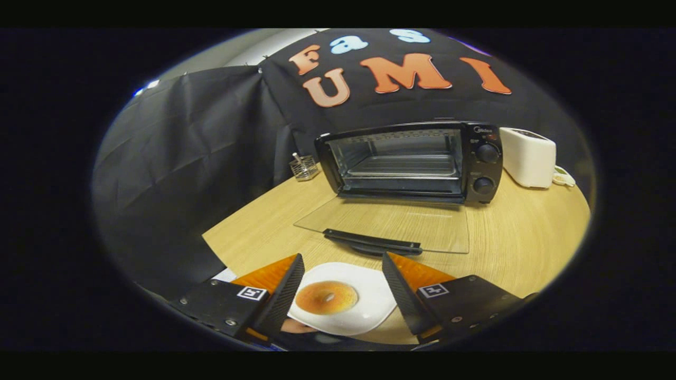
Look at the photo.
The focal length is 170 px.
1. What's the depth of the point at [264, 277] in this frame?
96 millimetres.
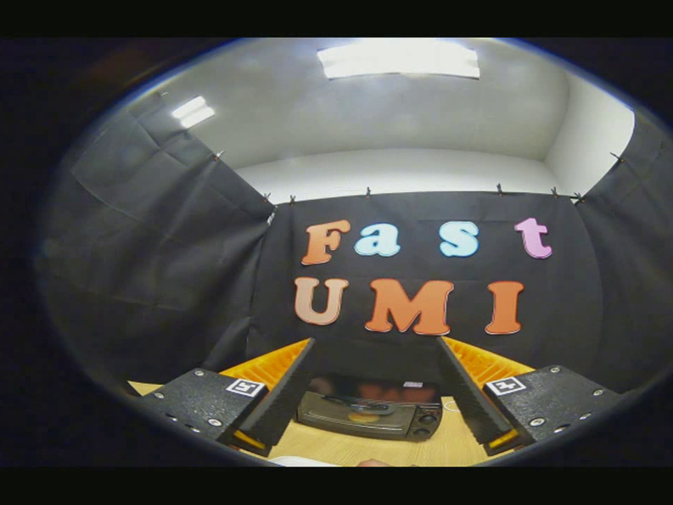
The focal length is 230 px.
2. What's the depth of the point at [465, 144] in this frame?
2113 millimetres.
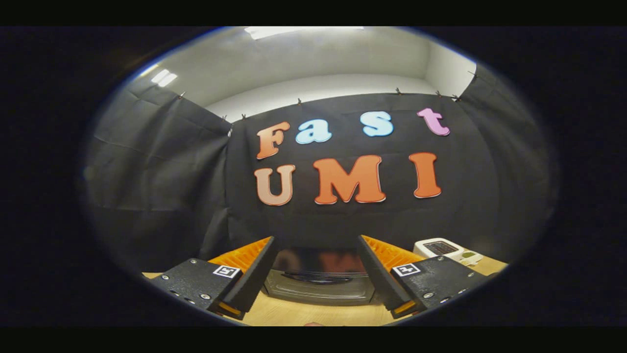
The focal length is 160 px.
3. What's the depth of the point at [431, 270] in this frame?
68 millimetres.
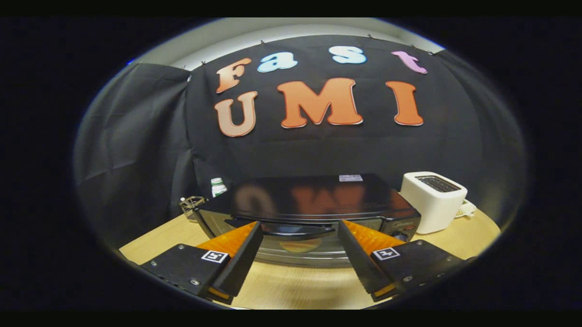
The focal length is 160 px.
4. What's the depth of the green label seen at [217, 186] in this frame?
518 millimetres.
